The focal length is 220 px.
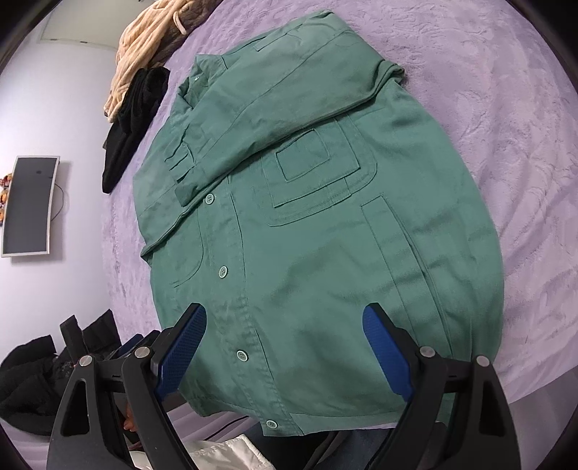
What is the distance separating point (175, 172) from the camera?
13.40 inches

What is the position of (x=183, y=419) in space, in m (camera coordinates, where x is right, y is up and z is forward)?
(-0.430, -0.743, 0.668)

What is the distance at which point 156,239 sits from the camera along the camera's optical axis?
1.267 ft

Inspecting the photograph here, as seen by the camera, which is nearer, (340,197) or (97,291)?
(340,197)

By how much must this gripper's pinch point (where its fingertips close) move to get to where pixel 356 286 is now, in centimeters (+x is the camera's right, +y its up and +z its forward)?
(5.6, 0.5, 3.6)

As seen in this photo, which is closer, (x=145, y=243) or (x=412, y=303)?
(x=412, y=303)

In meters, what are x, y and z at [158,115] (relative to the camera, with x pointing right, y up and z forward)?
(-0.310, 0.326, 0.419)

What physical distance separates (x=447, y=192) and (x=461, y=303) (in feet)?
0.264

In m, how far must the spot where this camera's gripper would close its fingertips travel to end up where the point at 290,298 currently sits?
0.070

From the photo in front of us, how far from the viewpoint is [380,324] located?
0.090 meters

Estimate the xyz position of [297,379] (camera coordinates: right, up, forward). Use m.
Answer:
(0.015, -0.134, 0.196)

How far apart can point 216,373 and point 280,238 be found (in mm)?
213

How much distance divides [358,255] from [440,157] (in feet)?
0.343

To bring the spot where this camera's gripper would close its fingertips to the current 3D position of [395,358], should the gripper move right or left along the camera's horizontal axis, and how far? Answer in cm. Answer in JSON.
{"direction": "right", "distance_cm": 4.3}

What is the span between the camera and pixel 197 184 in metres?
0.303

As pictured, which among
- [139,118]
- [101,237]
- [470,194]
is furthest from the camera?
[101,237]

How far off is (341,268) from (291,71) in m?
0.236

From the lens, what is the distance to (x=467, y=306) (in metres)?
0.113

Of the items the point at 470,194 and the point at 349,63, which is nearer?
the point at 470,194

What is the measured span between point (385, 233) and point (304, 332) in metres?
0.111

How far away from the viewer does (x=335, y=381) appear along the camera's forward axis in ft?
0.573

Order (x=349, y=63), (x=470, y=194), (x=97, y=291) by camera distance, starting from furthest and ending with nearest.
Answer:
(x=97, y=291) > (x=349, y=63) > (x=470, y=194)

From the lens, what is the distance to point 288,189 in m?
0.228

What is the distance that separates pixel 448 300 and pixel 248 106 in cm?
29.7

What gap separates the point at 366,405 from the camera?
157 mm

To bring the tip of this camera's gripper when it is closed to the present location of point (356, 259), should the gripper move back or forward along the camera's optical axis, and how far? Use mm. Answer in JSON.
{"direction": "forward", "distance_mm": 39}

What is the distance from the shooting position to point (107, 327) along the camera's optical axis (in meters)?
0.925
